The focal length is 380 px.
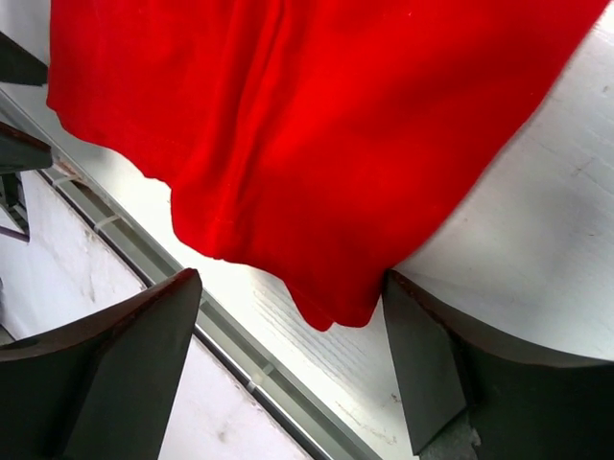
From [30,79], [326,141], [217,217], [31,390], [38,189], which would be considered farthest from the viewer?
[38,189]

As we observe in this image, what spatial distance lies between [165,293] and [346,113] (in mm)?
80

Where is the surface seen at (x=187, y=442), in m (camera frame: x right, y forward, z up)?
(-0.108, 0.336, -0.186)

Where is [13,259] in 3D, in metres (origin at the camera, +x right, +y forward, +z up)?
(-0.330, 0.418, -0.026)

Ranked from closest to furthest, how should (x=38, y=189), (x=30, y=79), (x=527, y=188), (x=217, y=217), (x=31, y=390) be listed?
(x=31, y=390) → (x=527, y=188) → (x=217, y=217) → (x=30, y=79) → (x=38, y=189)

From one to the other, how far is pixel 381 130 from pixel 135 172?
0.16 metres

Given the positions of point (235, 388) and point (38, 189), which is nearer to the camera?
point (235, 388)

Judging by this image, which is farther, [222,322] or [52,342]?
[222,322]

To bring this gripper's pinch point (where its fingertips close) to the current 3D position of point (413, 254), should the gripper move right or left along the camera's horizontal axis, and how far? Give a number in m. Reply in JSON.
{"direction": "right", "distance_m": 0.046}

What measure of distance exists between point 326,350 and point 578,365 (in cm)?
15.1

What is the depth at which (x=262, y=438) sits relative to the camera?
24.9 centimetres

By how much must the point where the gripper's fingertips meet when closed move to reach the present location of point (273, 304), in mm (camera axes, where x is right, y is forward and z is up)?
(-11, 46, -19)

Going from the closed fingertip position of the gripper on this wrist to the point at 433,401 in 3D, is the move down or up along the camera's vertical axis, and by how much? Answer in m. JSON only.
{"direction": "down", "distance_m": 0.024}

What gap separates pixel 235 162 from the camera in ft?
0.49

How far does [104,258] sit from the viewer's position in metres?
0.28

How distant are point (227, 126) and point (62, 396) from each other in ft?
0.36

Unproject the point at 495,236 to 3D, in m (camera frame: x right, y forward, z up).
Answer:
(0.060, 0.120, 0.000)

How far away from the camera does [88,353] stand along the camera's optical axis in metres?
0.07

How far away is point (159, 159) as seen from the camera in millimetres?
184

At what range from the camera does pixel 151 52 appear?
0.16 metres

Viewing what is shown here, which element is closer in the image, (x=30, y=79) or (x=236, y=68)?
(x=236, y=68)

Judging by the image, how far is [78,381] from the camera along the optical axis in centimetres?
6.9

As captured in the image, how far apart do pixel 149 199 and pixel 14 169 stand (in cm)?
6.7

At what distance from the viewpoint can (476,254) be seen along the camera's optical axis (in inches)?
4.93

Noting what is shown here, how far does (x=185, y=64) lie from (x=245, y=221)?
2.70 inches

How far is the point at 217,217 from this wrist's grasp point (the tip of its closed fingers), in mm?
41

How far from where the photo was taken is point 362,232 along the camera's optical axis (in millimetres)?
138
